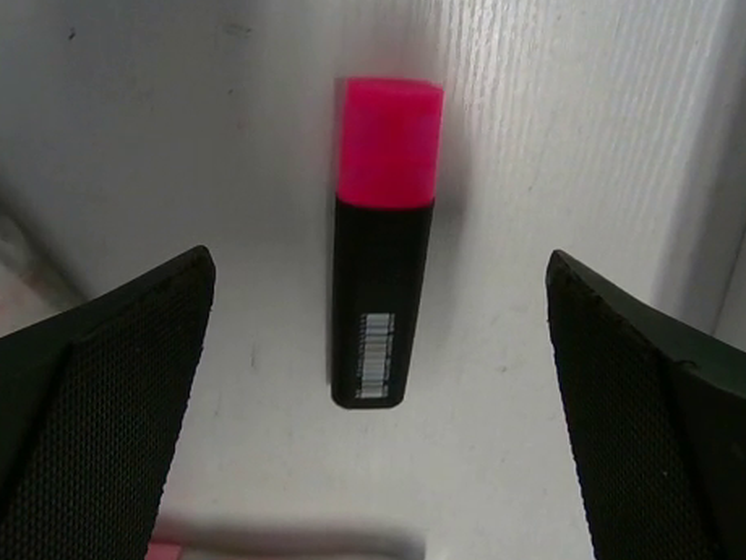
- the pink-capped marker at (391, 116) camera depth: 16.3 centimetres
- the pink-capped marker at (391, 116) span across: 2.6 centimetres
